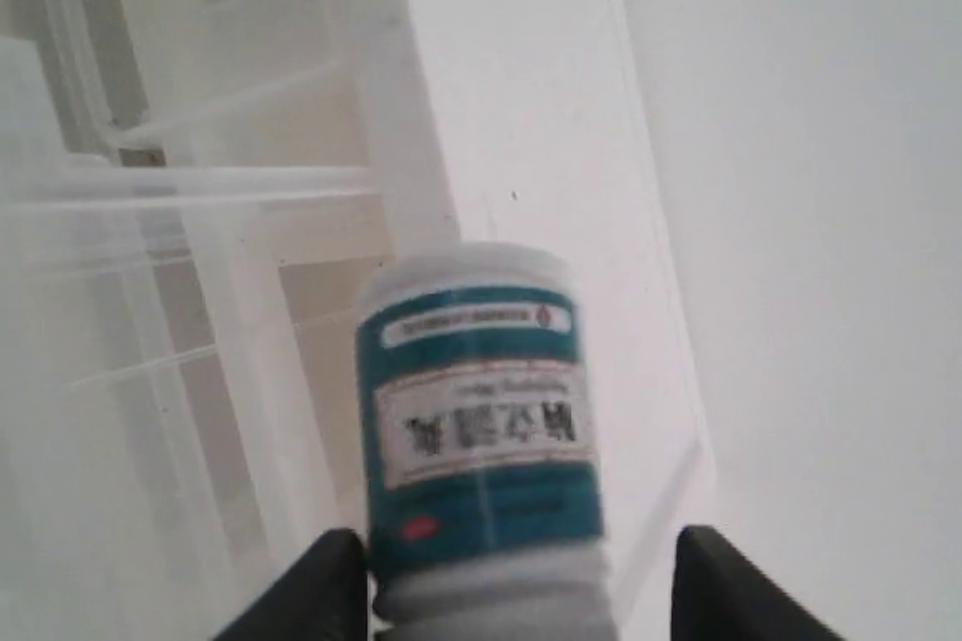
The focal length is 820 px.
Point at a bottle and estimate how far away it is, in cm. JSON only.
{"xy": [483, 511], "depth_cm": 10.9}
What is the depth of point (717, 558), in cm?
10.5
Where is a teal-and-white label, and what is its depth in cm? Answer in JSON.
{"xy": [480, 416], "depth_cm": 11.1}
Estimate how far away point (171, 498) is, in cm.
23.3
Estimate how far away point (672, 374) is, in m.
0.381
